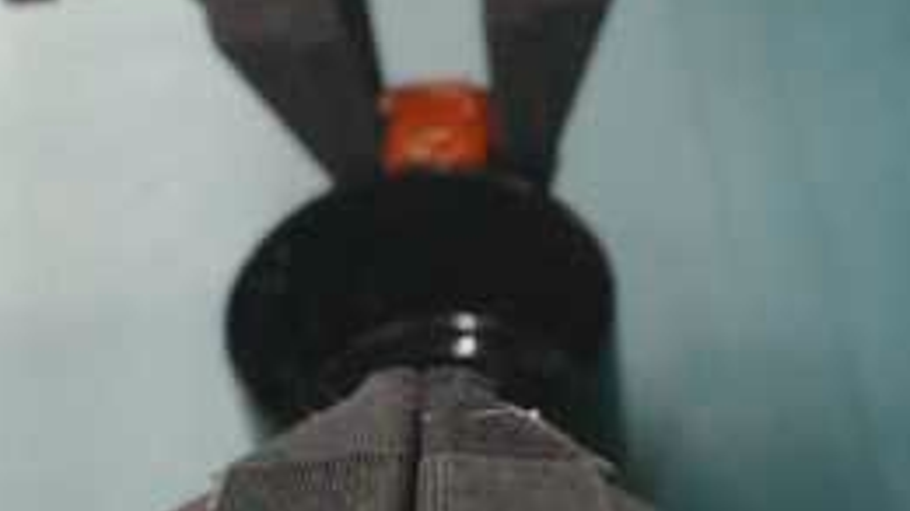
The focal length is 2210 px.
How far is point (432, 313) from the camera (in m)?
0.436
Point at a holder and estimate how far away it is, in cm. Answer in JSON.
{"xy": [421, 295], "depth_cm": 43.4}
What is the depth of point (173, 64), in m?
0.552
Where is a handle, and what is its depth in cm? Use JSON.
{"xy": [435, 131], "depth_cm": 42.5}
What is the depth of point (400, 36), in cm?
55.4
